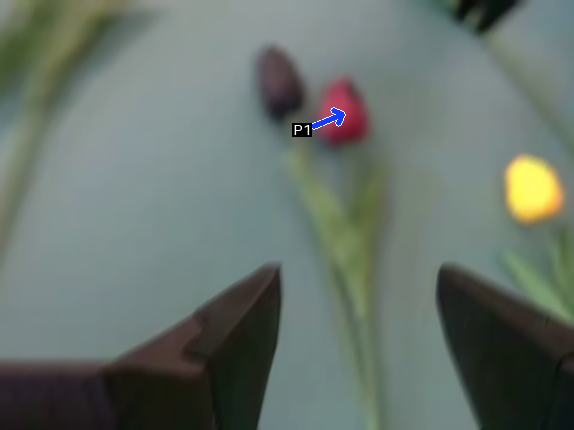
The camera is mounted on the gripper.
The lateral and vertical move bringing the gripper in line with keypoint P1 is 0.2 cm left and 3.3 cm up.
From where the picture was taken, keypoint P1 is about 24.7 cm away.
